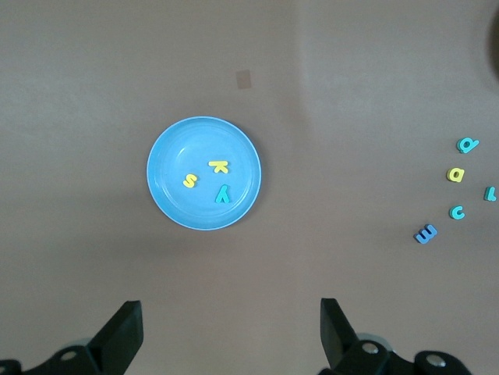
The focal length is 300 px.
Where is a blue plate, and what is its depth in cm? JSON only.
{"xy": [203, 163], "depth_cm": 54.0}
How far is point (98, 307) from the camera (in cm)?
59.4
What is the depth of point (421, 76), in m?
0.522
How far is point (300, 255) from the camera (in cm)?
57.8
